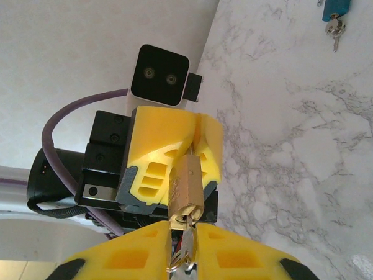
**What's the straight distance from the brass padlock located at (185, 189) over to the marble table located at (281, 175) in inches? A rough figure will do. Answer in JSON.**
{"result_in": 8}

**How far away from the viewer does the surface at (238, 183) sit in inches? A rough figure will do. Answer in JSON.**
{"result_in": 14}

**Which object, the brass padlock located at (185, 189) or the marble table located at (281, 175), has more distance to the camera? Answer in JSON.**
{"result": "marble table"}

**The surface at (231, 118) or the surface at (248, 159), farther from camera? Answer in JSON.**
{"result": "surface at (231, 118)"}

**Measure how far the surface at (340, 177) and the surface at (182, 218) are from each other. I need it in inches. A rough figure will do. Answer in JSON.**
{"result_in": 7}

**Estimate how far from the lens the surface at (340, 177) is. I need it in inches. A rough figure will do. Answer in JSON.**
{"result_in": 8}

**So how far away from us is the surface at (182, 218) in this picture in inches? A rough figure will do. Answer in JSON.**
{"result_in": 4}

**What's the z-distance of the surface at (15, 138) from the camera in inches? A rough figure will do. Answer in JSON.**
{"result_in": 26}

